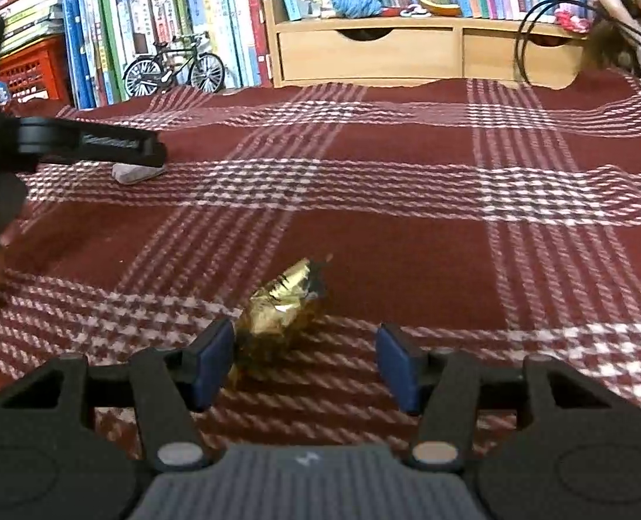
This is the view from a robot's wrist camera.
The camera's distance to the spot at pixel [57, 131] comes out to 199 millimetres.
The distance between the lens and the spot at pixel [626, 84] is 372 millimetres.
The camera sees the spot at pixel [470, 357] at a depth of 91 millimetres.
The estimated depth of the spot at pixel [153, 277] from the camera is 228 millimetres.
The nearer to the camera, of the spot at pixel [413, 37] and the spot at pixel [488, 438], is the spot at pixel [488, 438].
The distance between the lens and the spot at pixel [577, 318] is 173 millimetres.
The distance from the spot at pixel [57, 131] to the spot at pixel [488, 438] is 245 millimetres.
